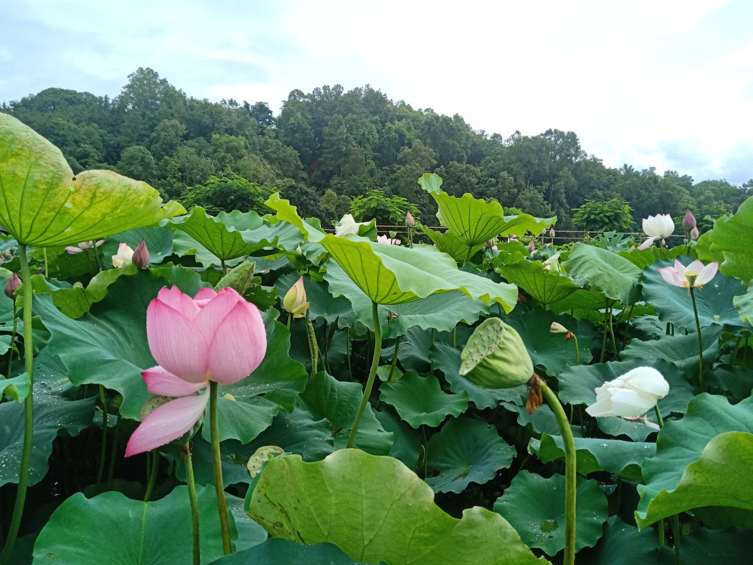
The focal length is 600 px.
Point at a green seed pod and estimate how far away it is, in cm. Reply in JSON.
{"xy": [495, 357], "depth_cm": 75.5}
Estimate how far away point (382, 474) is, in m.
0.749
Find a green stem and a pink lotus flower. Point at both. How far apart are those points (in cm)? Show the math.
Green stem: at (218, 469), depth ≈ 75.9 cm
Pink lotus flower: at (195, 357), depth ≈ 74.0 cm
Gap across the image ≈ 14.5 cm
Depth gap = 75.9 − 74.0 = 1.9 cm
Total distance = √(gap across the image² + depth gap²) = √(14.5² + 1.9²) = 14.6 cm
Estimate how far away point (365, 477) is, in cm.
75.3
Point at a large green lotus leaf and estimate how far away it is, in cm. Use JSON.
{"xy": [398, 267], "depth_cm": 110.8}
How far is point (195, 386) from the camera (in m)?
0.771
